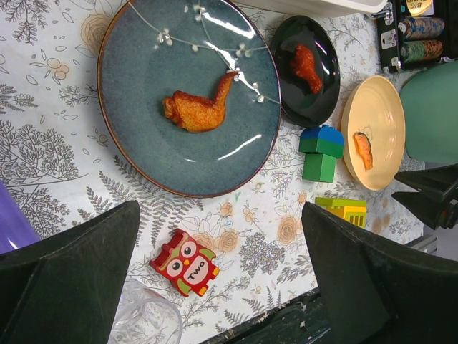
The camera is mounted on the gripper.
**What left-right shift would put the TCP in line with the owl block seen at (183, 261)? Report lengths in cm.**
left: 4.0

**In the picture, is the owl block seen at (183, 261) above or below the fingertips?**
Below.

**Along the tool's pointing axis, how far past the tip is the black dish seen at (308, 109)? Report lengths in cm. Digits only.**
24.8

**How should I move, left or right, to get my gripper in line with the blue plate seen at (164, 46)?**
left

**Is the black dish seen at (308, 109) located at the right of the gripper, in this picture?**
Yes.

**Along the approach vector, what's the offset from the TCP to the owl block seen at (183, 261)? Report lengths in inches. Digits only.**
1.4

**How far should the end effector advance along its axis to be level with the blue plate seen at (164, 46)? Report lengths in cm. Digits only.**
19.2

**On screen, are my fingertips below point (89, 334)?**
No.

